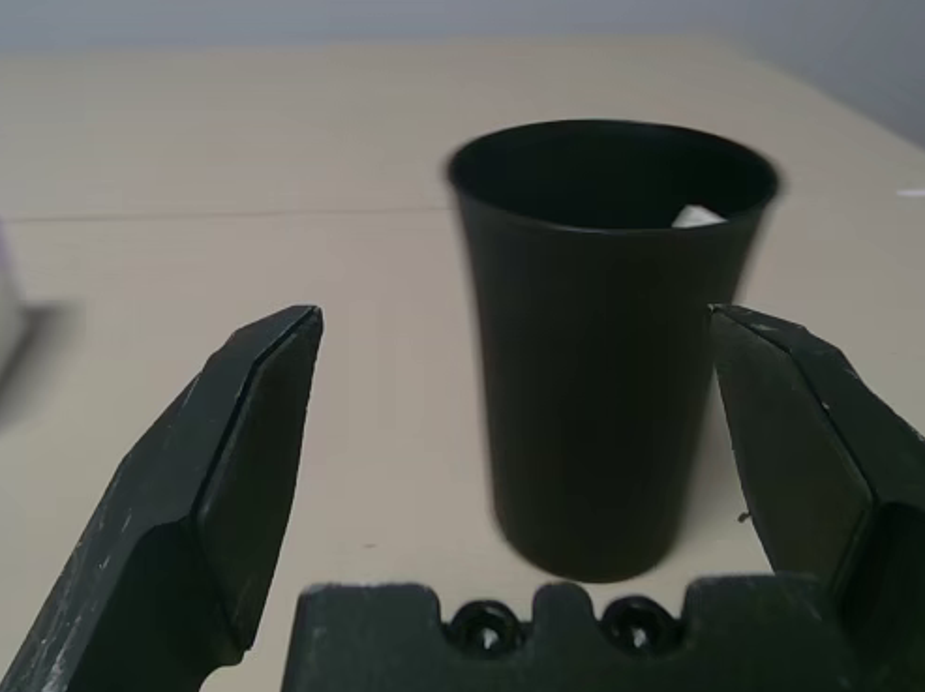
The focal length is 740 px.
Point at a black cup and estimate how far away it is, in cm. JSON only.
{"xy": [608, 344], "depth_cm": 17.6}
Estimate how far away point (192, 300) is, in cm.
37.8
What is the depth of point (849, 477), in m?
0.081
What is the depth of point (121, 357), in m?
0.332
